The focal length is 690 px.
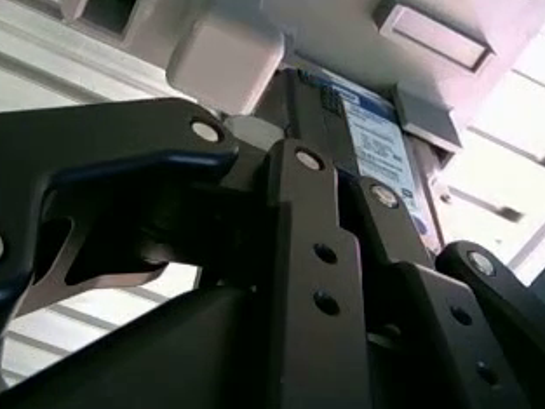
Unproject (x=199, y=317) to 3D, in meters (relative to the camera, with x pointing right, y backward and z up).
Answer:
(-0.009, -0.085, -0.014)

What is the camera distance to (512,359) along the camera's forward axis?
0.358 ft

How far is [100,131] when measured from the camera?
0.337 ft

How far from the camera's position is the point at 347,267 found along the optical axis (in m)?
0.096

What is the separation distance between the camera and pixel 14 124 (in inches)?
3.70

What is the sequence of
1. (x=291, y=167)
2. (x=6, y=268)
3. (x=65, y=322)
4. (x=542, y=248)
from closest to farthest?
(x=6, y=268) → (x=291, y=167) → (x=542, y=248) → (x=65, y=322)

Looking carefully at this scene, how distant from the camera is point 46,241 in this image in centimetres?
9.7

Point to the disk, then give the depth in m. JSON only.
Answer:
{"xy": [378, 145], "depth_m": 0.308}

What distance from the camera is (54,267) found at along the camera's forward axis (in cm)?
10.0

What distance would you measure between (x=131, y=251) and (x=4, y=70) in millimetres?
288

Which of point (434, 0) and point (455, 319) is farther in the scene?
point (434, 0)

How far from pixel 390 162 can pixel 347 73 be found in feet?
0.246

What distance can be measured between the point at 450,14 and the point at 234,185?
254mm

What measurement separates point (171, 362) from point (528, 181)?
1.184 feet

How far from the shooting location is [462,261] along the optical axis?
12.0cm

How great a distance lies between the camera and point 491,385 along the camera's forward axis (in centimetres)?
8.6

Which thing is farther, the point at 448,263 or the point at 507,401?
the point at 448,263

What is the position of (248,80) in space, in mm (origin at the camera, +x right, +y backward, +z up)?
(-7, -205, 37)
